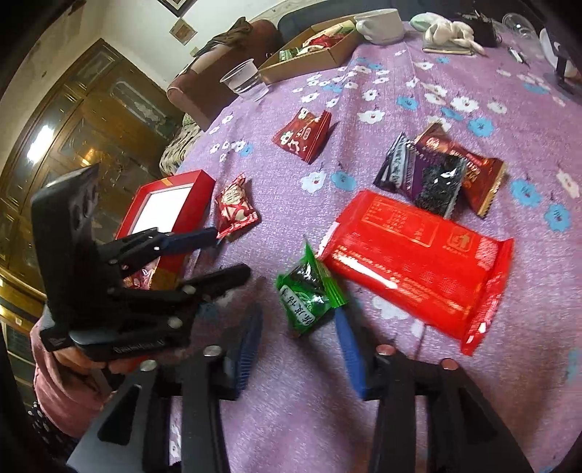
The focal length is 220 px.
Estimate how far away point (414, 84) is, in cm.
16.2
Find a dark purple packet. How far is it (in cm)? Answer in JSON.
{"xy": [422, 174], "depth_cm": 11.4}
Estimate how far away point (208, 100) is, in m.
1.02
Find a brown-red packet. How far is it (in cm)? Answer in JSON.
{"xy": [472, 168], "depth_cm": 9.7}
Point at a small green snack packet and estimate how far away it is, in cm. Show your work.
Position in the image: (309, 291)
Endpoints: (281, 303), (328, 271)
Size in pixels = √((328 − 281)² + (303 − 271)²) = 57 px
Actual size ≈ 3.4 cm
Depth = focal length × actual size ÷ size in pixels = 220 × 3.4 ÷ 57 = 13.1 cm
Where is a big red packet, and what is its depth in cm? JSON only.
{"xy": [418, 254], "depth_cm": 10.2}
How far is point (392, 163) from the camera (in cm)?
12.7
